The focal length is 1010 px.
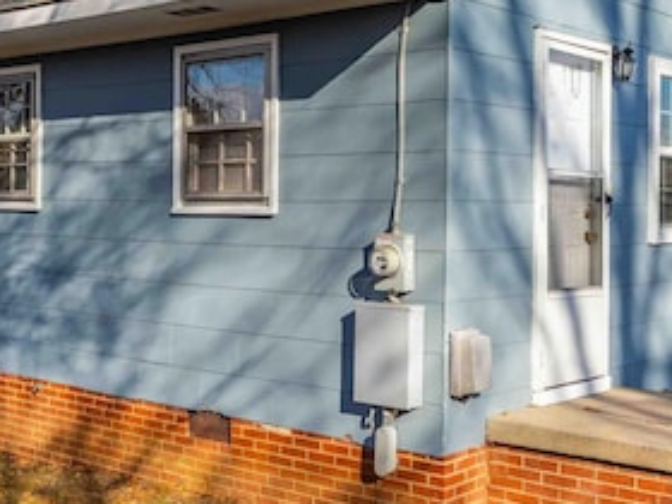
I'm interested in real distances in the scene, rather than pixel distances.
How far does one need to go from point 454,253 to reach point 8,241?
4.17 metres

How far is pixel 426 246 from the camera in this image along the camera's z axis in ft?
18.3

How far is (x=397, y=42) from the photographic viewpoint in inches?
223

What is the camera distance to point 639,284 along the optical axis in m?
7.36

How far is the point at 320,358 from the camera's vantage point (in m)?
6.05

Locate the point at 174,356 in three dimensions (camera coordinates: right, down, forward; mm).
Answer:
(-1108, 711, 6878)

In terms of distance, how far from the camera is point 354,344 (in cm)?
580

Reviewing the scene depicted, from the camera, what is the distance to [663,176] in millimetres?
7704

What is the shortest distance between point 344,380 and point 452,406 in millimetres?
695

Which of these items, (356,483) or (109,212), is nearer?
(356,483)

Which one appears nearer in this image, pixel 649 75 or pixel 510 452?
pixel 510 452

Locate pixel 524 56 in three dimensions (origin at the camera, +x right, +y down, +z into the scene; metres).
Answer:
(1.13, -1.18, 6.09)

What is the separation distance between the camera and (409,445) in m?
5.67

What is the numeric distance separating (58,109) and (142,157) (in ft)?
3.59

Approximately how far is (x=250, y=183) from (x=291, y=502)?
2.01m

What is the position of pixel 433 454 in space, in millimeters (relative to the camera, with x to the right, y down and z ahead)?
(528, 1106, 5577)

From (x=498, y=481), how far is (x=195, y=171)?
2790 millimetres

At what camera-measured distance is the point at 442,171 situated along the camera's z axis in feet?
18.0

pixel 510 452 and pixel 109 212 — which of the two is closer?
pixel 510 452

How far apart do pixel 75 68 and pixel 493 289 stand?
3.69 meters

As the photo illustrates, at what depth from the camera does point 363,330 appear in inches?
222
